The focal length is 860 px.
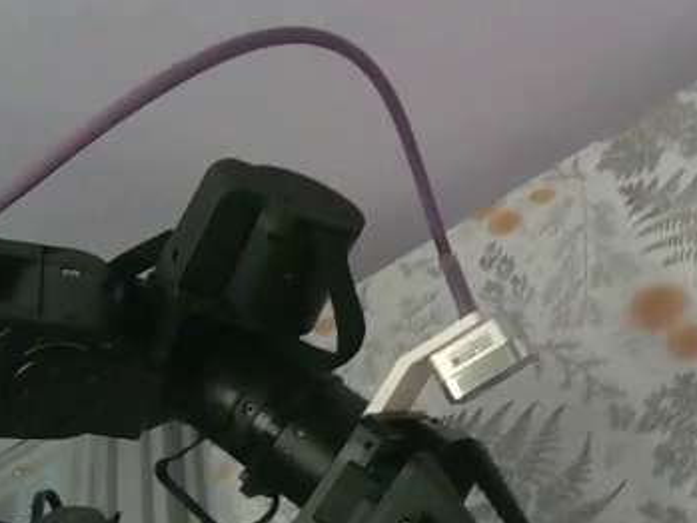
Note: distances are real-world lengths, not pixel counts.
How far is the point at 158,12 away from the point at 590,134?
1.212 feet

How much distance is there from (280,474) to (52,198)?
1.255 ft

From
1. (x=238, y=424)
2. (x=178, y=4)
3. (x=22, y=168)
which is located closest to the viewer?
(x=238, y=424)

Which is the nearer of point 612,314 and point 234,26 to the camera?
point 612,314

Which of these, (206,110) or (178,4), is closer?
(178,4)

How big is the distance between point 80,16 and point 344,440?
389 mm

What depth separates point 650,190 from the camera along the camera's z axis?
0.62 meters

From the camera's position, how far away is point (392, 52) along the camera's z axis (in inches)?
26.47

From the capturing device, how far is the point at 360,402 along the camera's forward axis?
1.277ft

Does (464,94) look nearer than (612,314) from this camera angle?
No

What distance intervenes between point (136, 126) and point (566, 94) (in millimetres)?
346

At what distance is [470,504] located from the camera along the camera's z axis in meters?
0.51

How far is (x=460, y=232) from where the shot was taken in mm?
705

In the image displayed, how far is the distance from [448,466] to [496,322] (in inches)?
3.09

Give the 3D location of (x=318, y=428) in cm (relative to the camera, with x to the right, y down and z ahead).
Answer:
(-1.1, 7.0, 37.3)

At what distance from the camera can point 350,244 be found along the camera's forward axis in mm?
385

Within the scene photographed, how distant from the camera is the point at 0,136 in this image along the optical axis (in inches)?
25.68

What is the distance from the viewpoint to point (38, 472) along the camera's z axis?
2.482ft

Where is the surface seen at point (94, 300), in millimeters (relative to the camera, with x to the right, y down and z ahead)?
(-98, 15, 367)

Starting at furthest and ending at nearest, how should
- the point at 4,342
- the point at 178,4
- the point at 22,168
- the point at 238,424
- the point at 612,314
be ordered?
1. the point at 22,168
2. the point at 178,4
3. the point at 612,314
4. the point at 238,424
5. the point at 4,342

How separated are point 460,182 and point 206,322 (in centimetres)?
40.6

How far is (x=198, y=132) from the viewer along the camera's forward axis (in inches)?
26.59

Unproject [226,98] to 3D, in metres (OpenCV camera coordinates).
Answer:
(-0.087, -0.122, 0.667)
